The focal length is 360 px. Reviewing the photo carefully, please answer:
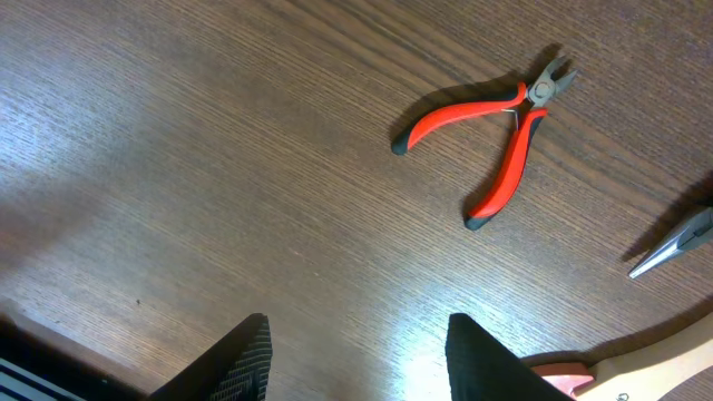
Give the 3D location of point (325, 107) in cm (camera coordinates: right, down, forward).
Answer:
(-1.7, -5.8, 23.1)

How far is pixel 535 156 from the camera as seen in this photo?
224 mm

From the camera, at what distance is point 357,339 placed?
0.877 feet

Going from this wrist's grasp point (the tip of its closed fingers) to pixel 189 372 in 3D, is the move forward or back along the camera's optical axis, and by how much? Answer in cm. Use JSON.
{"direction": "back", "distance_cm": 3.1}

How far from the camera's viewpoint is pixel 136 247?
10.60 inches

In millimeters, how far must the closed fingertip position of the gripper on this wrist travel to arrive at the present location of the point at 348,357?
196

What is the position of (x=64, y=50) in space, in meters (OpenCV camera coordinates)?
(-0.194, -0.100, 0.240)

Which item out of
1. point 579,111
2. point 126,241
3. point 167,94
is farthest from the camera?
point 126,241

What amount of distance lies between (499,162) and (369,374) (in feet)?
0.597

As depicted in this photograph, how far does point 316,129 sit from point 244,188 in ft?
0.215

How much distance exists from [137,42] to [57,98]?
0.074 metres

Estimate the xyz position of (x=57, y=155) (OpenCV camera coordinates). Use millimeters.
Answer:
(-214, -32, 259)

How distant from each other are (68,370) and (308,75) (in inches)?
12.60

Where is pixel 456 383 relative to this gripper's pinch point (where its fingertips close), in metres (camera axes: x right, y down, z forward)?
(0.024, 0.008, -0.012)

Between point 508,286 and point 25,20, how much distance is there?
1.212 ft

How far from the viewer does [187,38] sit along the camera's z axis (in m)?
0.230

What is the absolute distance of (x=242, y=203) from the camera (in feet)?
0.826

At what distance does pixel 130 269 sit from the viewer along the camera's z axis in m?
0.274

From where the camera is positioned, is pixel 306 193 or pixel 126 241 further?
pixel 126 241

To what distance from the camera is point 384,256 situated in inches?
9.83

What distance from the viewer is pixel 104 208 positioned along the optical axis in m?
0.265

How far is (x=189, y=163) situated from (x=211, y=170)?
1.6 centimetres

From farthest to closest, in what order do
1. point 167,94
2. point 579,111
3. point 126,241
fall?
point 126,241
point 167,94
point 579,111

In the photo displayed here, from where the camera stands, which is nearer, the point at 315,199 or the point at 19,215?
the point at 315,199

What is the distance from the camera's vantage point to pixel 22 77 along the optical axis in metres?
0.248

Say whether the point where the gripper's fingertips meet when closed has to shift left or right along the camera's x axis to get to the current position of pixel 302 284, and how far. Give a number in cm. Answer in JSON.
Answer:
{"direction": "left", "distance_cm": 3.7}

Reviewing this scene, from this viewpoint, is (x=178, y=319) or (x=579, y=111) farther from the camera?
(x=178, y=319)
